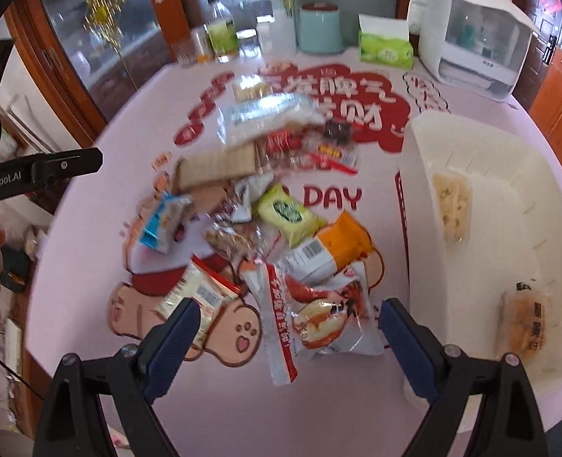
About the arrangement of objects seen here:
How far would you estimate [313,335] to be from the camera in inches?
6.20

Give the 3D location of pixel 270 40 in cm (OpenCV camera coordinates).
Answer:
(-3.2, -47.6, 47.2)

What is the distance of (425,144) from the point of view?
25.7 cm

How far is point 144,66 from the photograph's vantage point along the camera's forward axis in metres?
1.223

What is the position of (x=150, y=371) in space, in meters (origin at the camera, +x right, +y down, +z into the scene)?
(-0.045, 0.048, 0.063)

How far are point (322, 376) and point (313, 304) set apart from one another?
8.2cm

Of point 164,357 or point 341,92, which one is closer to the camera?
point 164,357

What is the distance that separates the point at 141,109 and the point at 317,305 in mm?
590

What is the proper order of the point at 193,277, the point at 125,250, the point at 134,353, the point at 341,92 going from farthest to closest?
the point at 341,92 > the point at 125,250 > the point at 193,277 > the point at 134,353

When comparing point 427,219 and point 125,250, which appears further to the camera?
point 125,250

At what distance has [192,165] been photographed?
31.3cm

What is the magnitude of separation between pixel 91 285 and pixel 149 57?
5.890 ft

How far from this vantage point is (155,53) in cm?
127.6

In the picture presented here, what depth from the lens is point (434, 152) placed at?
10.33 inches

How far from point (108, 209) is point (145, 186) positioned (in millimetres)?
81

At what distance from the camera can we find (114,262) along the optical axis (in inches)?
10.79

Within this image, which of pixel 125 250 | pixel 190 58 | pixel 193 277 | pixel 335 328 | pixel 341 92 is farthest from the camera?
pixel 190 58

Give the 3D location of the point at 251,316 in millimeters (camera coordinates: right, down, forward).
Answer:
(-30, 86, 225)

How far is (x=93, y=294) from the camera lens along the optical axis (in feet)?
0.838

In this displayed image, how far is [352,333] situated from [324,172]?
0.197 m

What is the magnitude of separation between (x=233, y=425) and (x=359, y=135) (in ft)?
1.299

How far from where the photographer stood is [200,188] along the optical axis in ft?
1.015

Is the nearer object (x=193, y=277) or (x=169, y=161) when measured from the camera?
(x=193, y=277)
